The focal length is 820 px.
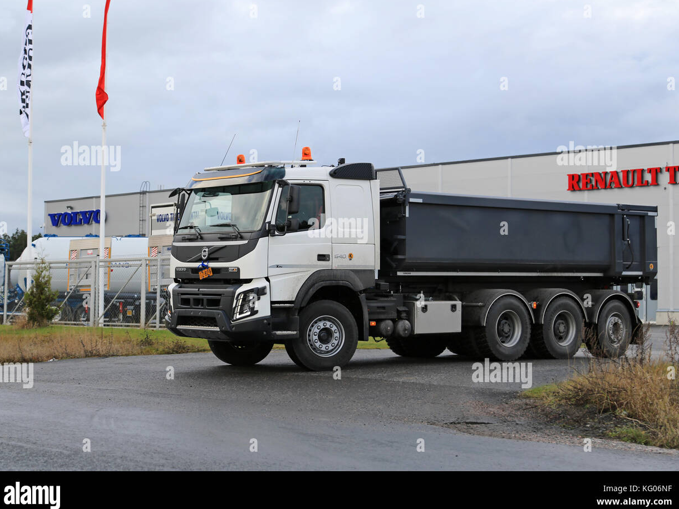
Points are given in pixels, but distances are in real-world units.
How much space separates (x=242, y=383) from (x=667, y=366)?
569 centimetres

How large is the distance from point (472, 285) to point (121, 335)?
9.28 metres

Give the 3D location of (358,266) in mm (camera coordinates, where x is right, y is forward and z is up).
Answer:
(303, 13391, -199)

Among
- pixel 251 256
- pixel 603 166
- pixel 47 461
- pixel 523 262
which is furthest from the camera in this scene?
pixel 603 166

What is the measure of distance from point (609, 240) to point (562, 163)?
72.6ft

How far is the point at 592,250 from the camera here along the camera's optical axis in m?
16.6

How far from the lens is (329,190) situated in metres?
13.1

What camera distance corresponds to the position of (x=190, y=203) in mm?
13355

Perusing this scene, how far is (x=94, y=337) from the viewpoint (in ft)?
57.9

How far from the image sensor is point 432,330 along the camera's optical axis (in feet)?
47.5

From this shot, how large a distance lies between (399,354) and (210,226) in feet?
18.5

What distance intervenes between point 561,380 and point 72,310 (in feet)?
63.6

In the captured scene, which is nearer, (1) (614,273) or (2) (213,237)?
(2) (213,237)

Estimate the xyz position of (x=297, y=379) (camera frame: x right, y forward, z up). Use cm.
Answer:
(-62, 1208, -184)

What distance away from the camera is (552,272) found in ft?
53.0

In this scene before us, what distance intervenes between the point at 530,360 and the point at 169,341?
26.2 feet

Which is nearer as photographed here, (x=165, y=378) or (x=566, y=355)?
(x=165, y=378)

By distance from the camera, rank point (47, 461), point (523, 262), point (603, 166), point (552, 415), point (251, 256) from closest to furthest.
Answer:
point (47, 461) < point (552, 415) < point (251, 256) < point (523, 262) < point (603, 166)

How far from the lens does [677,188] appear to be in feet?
115

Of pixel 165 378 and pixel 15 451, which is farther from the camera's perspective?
pixel 165 378

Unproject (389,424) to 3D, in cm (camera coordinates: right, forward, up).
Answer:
(52, 851, -176)

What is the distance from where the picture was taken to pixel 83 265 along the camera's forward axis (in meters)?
29.4
